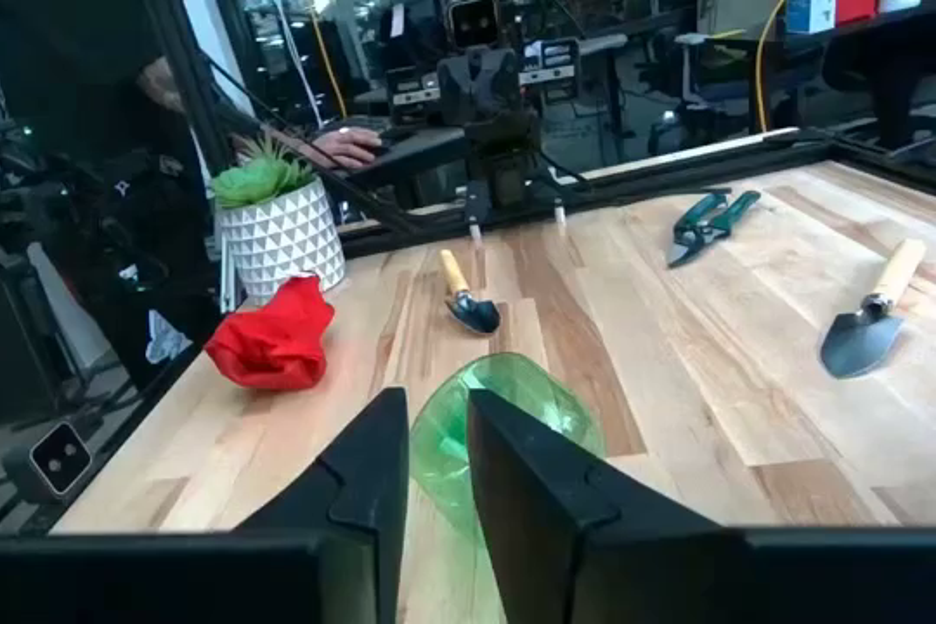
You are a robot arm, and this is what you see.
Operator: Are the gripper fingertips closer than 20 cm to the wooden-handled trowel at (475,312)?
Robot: no
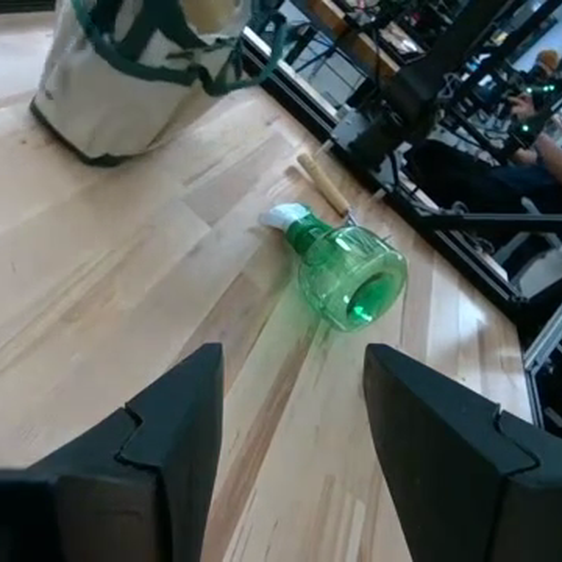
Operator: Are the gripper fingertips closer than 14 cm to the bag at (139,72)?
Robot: no
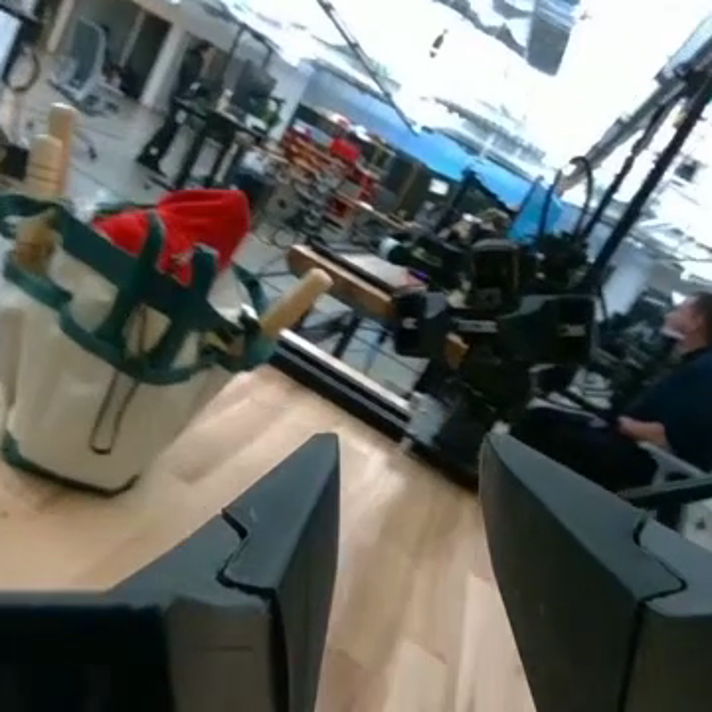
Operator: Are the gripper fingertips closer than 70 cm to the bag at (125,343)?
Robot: yes
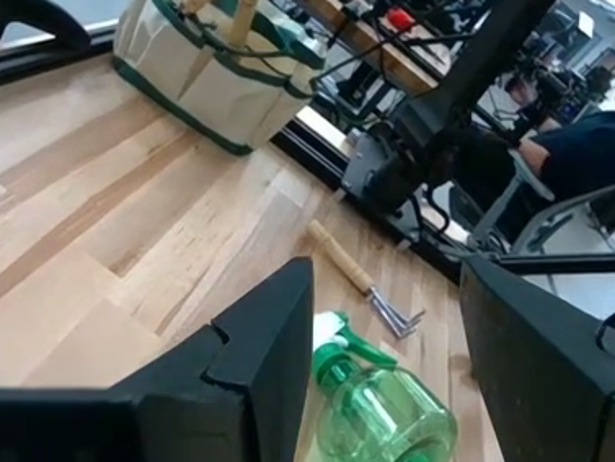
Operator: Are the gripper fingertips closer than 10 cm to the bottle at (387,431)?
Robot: no
